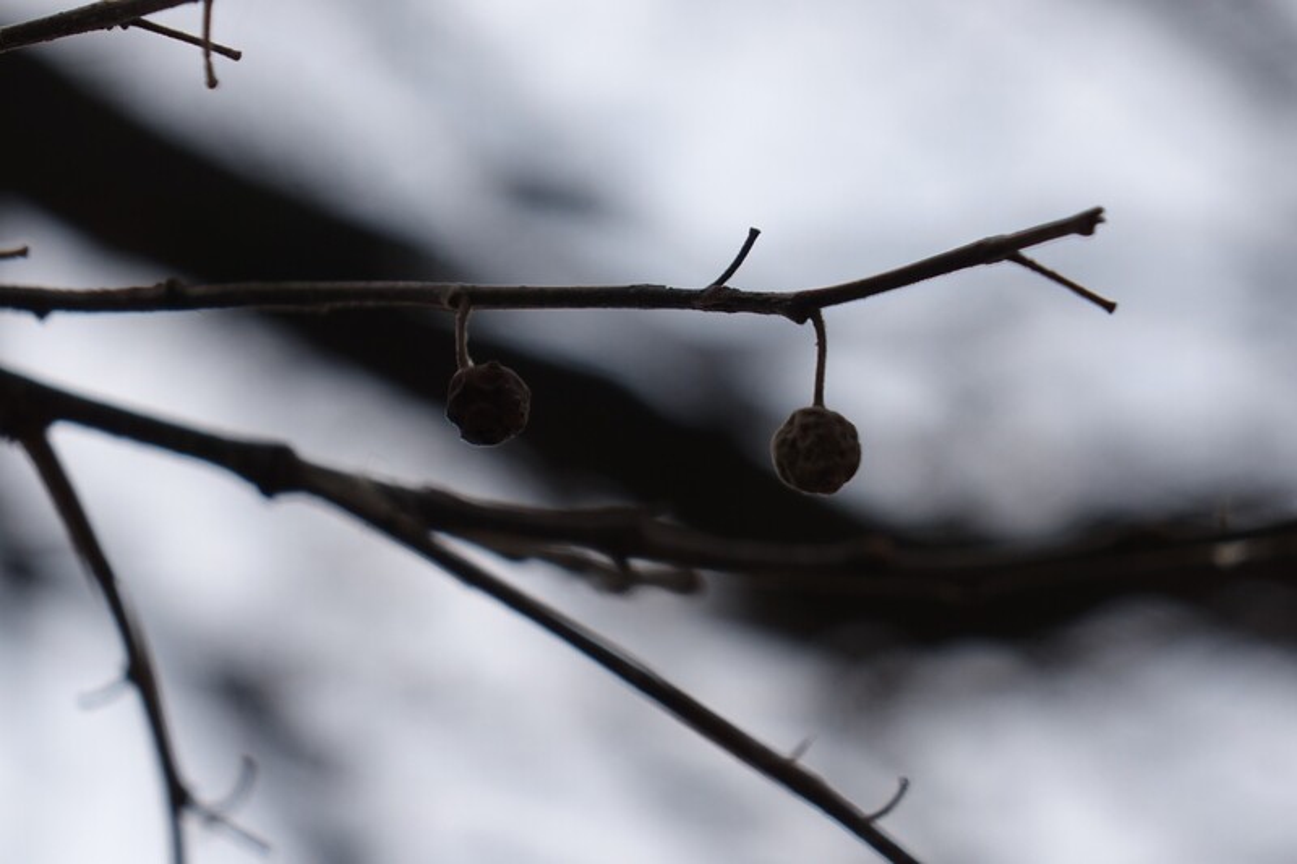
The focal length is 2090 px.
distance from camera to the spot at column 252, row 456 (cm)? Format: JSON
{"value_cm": 20.9}
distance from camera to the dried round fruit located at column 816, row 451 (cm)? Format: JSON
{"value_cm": 19.9}
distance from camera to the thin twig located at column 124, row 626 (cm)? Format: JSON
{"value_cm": 22.1}
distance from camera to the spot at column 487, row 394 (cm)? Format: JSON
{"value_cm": 20.0}
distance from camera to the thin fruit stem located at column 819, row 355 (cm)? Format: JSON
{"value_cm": 19.8}
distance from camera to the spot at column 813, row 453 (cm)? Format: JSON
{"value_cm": 19.9}
